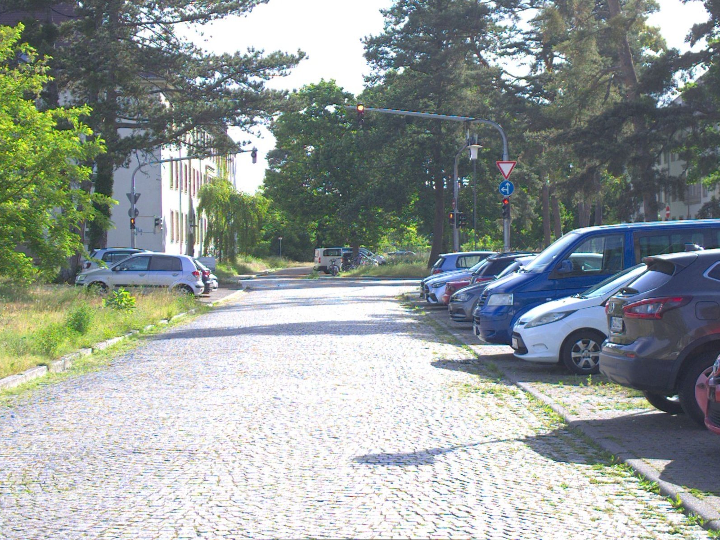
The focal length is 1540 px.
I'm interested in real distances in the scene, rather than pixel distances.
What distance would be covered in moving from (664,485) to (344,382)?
815cm

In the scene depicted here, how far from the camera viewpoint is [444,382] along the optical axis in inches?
728

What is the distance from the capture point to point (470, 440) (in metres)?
12.5

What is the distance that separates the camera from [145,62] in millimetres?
67174

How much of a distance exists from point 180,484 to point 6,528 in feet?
5.63

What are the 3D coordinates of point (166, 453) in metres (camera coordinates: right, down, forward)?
(-1.46, 1.38, 11.64)

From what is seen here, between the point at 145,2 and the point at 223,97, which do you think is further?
the point at 223,97

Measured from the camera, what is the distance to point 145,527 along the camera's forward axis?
336 inches

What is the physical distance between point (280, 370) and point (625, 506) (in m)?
10.2

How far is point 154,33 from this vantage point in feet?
225

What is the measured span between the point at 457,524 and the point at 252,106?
5621cm

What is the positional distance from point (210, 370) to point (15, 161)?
26.3 metres

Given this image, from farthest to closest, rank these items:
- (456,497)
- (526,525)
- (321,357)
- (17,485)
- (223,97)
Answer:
1. (223,97)
2. (321,357)
3. (17,485)
4. (456,497)
5. (526,525)

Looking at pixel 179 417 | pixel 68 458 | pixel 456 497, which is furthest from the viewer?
pixel 179 417

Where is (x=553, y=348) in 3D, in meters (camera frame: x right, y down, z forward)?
(2.49, 1.00, 19.84)

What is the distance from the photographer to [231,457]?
1141 cm

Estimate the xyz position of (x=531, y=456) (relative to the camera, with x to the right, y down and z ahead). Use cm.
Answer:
(131, 141, 1175)

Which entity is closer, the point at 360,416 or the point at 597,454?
the point at 597,454

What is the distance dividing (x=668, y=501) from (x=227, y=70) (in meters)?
58.1

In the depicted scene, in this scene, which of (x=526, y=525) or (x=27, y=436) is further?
(x=27, y=436)

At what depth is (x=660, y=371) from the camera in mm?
13324

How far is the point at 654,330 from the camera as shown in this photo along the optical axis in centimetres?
1341

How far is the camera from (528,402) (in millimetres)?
16625
